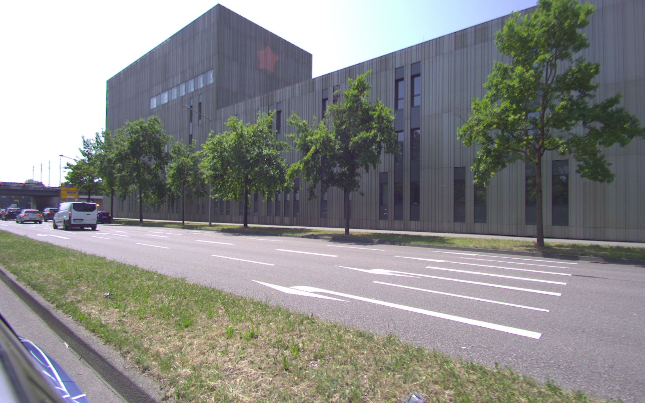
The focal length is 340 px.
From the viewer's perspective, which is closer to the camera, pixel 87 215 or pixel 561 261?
pixel 561 261

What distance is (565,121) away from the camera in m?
12.6

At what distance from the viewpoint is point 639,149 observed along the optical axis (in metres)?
16.9

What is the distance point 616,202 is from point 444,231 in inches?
356

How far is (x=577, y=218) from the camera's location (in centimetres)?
1840

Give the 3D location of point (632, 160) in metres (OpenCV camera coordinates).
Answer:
(15.99, -1.98, 17.02)

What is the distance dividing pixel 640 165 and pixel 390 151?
12.6 m

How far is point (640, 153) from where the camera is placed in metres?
16.8

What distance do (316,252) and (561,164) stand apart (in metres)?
15.7

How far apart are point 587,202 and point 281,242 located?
1663cm

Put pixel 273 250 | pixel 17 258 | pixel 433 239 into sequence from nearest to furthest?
pixel 17 258 < pixel 273 250 < pixel 433 239

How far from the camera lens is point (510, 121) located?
1405cm

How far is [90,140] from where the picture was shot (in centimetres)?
4440

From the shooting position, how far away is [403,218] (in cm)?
2523

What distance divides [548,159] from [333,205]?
16.0 meters

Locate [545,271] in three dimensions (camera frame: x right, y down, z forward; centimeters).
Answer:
(602, 182, 886)

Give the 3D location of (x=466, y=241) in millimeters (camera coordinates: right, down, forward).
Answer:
(7574, 2056, 17022)

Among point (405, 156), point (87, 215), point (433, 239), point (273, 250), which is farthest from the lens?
point (405, 156)

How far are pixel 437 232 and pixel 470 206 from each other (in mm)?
2797

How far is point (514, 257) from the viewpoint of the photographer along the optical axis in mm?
12043

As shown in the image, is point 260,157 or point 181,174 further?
point 181,174

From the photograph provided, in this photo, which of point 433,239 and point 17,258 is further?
point 433,239

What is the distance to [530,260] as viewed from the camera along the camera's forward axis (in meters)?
11.4
